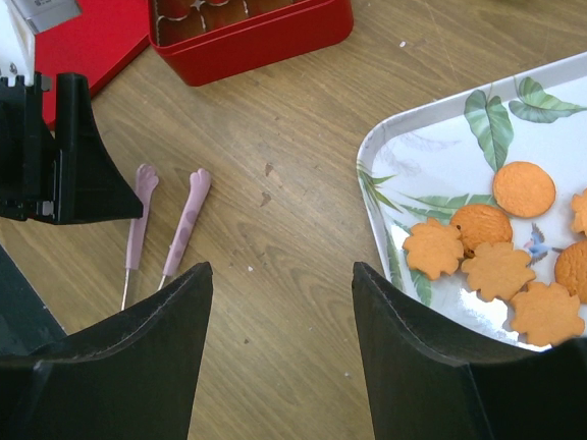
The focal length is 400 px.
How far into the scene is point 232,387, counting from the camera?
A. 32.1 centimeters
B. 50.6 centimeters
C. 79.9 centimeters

A. 32.1 centimeters

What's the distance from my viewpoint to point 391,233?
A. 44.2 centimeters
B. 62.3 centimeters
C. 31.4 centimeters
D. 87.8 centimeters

C. 31.4 centimeters

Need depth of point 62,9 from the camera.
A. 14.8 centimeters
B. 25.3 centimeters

B. 25.3 centimeters

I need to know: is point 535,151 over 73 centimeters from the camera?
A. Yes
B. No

B. No

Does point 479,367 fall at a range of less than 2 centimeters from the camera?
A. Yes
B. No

B. No

